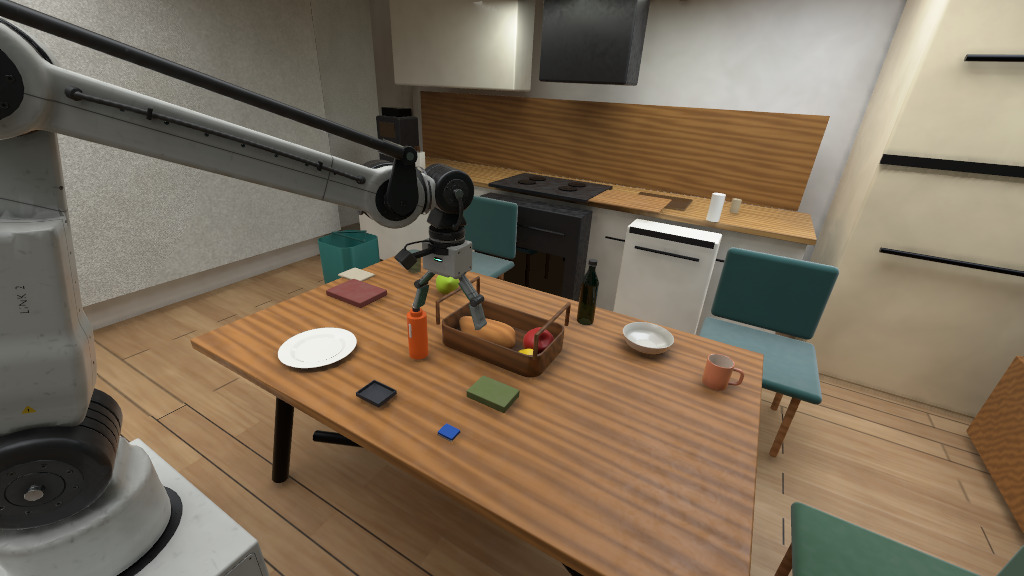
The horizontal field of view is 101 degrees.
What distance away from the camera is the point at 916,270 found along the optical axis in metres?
2.360

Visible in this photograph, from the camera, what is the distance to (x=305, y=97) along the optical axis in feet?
11.868

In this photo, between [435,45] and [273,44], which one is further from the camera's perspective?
[435,45]

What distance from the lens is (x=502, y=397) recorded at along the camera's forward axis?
130.1 cm

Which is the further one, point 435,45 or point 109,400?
point 435,45

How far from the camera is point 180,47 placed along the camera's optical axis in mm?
2796

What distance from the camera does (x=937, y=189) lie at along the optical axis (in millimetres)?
2201

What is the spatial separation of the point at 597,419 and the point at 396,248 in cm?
311.4

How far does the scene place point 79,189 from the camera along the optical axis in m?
2.547

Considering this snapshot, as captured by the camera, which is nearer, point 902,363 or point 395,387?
point 395,387

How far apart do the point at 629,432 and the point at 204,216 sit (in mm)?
3421

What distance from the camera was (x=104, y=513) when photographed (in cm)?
54.8

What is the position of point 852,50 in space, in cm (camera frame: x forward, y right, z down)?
(293.0, 235.9, -164.5)

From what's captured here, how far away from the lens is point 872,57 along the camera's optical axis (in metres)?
2.893

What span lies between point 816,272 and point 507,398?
1.834 metres

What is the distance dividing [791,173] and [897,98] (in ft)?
2.571

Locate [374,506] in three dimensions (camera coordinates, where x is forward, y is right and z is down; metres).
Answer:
(1.803, -0.586, 0.931)

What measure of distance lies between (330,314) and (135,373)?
171.3cm

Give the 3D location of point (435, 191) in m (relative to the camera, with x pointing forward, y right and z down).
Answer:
(0.670, -0.121, -0.153)

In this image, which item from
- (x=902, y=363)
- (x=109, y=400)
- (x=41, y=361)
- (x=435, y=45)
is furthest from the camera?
(x=435, y=45)

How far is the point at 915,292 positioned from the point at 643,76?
2.501m

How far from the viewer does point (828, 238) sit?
3015 mm

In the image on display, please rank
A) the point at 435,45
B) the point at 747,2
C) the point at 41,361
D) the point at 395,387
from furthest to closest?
the point at 435,45
the point at 747,2
the point at 395,387
the point at 41,361
